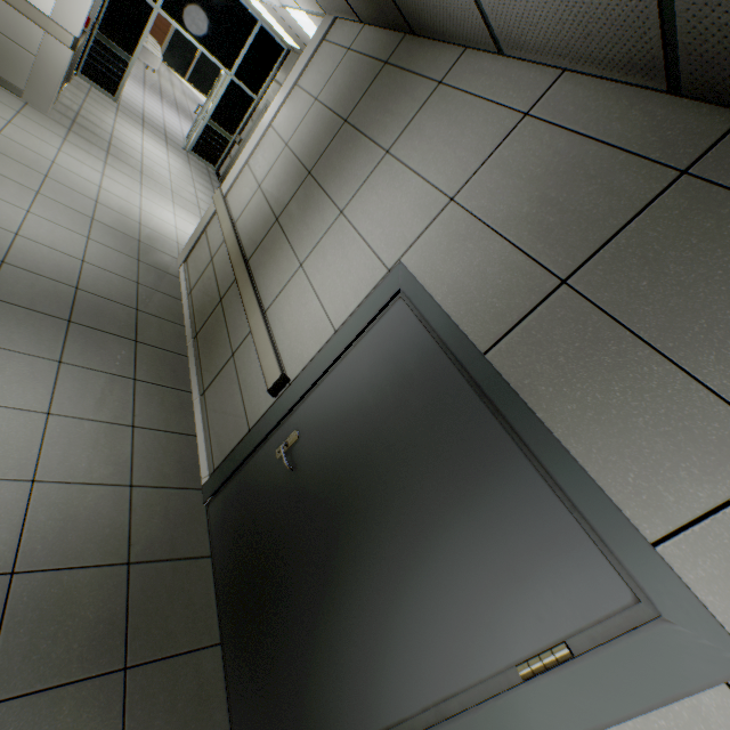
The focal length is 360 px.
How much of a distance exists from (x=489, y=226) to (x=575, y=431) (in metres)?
1.00

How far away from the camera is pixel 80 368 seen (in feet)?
9.07

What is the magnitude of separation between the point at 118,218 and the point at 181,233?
3.35 feet

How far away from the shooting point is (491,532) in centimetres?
130

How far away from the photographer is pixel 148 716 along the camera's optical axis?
171 cm

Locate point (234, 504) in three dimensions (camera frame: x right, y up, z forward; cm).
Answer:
(-86, -92, 242)

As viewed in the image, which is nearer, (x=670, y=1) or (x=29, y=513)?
(x=670, y=1)

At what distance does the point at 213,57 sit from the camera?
8.08 metres

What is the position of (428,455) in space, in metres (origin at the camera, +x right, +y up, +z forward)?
(0.27, -0.39, 1.56)

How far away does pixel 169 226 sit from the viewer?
5.48m

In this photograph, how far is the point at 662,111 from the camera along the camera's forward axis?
134 centimetres

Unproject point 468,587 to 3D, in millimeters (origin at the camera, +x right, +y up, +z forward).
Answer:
(368, -794, 1300)

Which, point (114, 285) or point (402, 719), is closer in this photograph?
point (402, 719)

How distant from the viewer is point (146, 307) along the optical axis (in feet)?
12.5

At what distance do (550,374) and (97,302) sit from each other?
380 centimetres

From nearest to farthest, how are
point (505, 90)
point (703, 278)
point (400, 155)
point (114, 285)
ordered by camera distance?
point (703, 278) < point (505, 90) < point (400, 155) < point (114, 285)

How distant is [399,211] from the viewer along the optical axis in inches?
85.5

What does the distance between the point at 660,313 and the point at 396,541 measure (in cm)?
128

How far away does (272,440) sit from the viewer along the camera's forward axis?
92.1 inches

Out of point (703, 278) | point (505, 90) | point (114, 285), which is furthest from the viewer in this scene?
point (114, 285)

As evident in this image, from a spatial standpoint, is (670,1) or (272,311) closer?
(670,1)

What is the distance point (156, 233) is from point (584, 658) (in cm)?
597

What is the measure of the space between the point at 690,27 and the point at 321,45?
3834 millimetres
